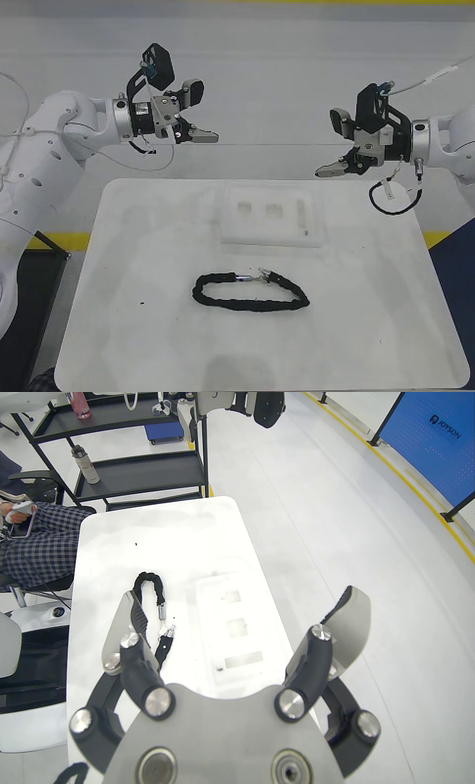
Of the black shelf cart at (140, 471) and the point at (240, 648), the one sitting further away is the black shelf cart at (140, 471).
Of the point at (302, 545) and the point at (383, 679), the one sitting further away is the point at (302, 545).
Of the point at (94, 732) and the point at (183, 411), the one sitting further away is the point at (183, 411).
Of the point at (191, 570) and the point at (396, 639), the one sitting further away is the point at (396, 639).
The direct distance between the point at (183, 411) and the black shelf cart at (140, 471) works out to 45.2 inches.
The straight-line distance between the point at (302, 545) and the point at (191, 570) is 43.4 inches.
